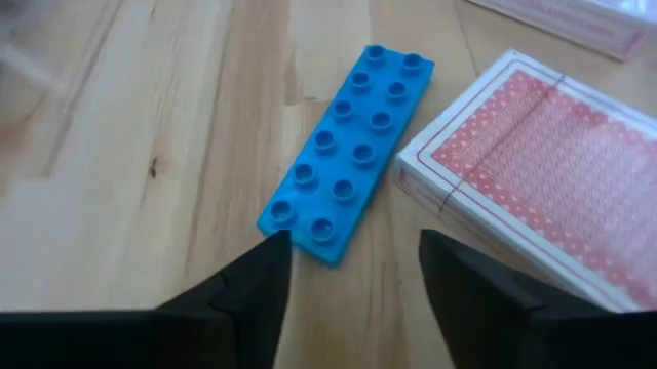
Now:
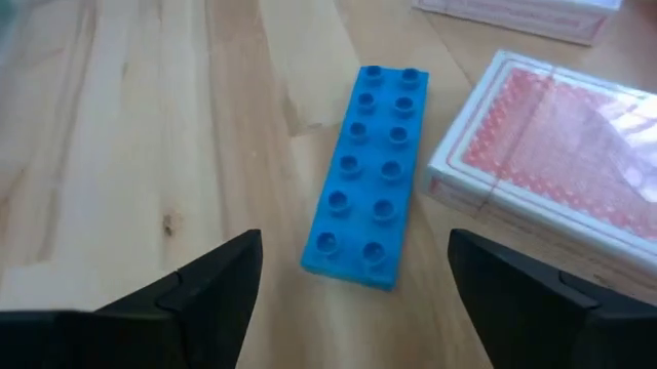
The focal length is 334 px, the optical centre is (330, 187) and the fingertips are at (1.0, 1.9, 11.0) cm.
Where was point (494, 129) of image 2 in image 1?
[475, 131]
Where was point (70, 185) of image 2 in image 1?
[81, 114]
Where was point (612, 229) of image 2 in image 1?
[563, 255]
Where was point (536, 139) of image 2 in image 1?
[515, 148]
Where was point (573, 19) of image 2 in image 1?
[608, 29]
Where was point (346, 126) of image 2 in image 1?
[333, 103]
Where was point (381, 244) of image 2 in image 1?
[332, 222]
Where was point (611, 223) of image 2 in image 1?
[563, 250]
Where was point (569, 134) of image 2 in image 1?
[552, 149]
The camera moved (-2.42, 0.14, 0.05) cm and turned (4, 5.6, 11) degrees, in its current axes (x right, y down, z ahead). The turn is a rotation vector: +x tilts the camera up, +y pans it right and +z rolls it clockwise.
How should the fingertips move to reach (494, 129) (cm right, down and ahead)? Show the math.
In image 1: (475, 131)
Lens distortion: small
Corrected for the turn = (475, 131) rotated by (-4, -5.6, -11) degrees = (426, 134)
Disparity in x = 426 - 494 = -68 px
Pixels from centre = 426 - 330 = 96 px
Depth = (focal length · move right - pixels from centre · move ahead) / disparity = (334 · (-2.42) - 96 · 0.05) / (-68) = (-808.28 - 4.8) / (-68) = -813.08 / (-68) = 12.0 cm
Right of the camera = (x - centre x) · depth / focal length = (494 - 330) · 12.0 / 334 = 5.9 cm
Down from the camera = (y - centre y) · depth / focal length = (129 - 187) · 12.0 / 334 = -2.1 cm
Offset = (right, down, depth) - fingertips = (5.9, -2.1, 12.0) - (1.0, 1.9, 11.0) = (4.9, -4.0, 1.0) cm
Is that point where the fingertips would close? no
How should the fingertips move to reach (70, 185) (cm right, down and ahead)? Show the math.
In image 1: (81, 114)
Lens distortion: small
Corrected for the turn = (81, 114) rotated by (-4, -5.6, -11) degrees = (20, 188)
Disparity in x = 20 - 70 = -50 px
Pixels from centre = 20 - 330 = -310 px
Depth = (focal length · move right - pixels from centre · move ahead) / disparity = (334 · (-2.42) - (-310) · 0.05) / (-50) = (-808.28 - (-15.5)) / (-50) = -792.78 / (-50) = 15.9 cm
Right of the camera ≈ -12.6 cm
Down from the camera ≈ -0.1 cm
Offset = (right, down, depth) - fingertips = (-12.6, -0.1, 15.9) - (1.0, 1.9, 11.0) = (-13.6, -2.0, 4.9) cm
Is that point where the fingertips would close? no
